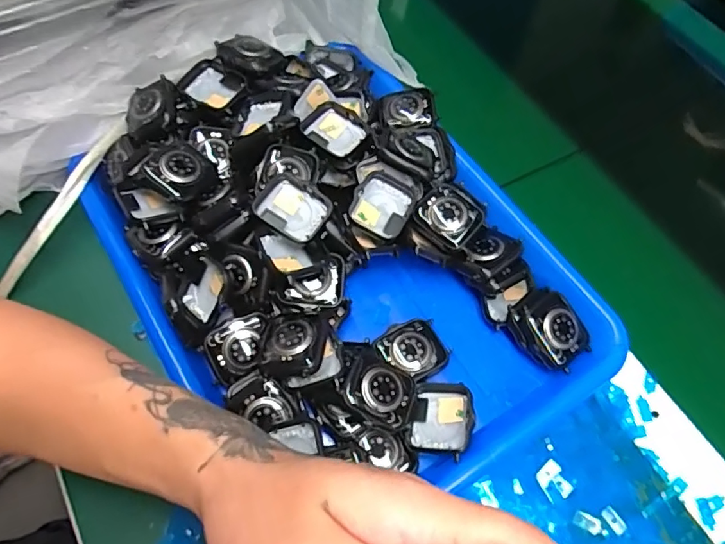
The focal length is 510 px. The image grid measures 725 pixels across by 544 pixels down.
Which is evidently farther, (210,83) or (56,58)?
(210,83)

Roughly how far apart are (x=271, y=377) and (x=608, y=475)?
0.685ft

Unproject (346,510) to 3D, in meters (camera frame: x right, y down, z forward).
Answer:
(-0.005, 0.076, 0.165)

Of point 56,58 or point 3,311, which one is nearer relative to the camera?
point 3,311

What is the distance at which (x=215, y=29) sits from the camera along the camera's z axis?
0.381m

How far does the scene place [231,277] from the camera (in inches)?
12.31

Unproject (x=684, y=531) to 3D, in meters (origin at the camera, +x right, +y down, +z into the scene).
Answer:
(0.184, 0.148, 0.294)

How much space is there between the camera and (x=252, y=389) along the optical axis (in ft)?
0.953

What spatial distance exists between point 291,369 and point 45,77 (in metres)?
0.246

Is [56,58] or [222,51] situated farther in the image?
[222,51]

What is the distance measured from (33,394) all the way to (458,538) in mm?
195

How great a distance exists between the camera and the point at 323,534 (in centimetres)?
16.1

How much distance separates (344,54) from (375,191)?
0.486 feet

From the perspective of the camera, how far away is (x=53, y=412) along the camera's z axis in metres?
0.228

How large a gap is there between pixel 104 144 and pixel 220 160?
87 mm

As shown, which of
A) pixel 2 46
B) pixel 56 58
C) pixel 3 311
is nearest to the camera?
pixel 3 311

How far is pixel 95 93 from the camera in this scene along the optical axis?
13.81 inches

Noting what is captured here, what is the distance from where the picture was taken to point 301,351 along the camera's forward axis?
291 mm

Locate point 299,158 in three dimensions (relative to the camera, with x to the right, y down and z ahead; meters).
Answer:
(-0.041, -0.074, 0.337)

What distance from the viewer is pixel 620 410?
324mm

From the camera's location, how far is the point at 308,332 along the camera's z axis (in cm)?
29.9

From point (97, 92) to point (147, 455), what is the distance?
0.257 m

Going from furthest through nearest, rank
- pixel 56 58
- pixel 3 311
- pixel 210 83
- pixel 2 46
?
pixel 210 83 > pixel 56 58 > pixel 2 46 > pixel 3 311
